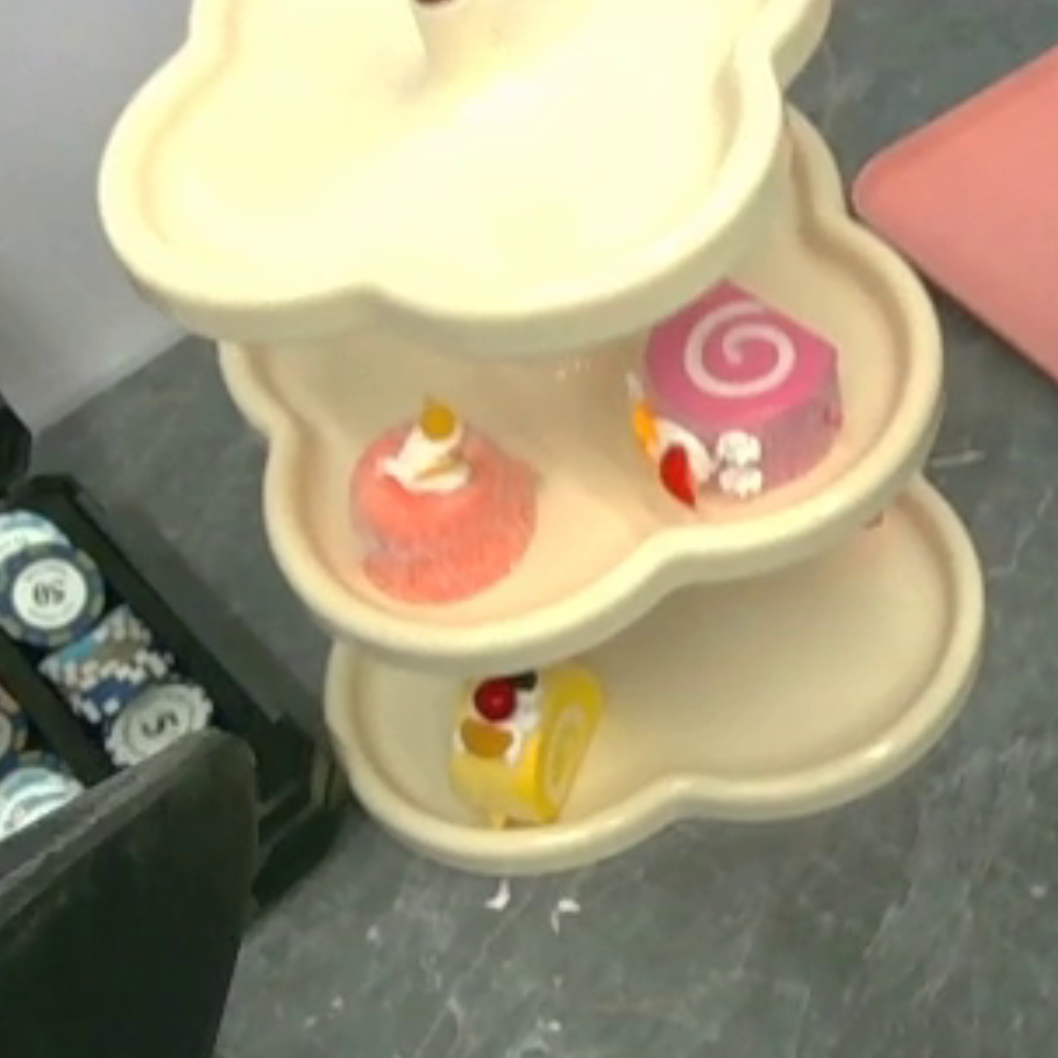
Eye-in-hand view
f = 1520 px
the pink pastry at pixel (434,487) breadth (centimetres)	5.3
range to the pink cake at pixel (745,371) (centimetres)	43.5
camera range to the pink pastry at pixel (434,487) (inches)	17.2
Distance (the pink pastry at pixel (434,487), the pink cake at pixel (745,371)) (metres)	0.096
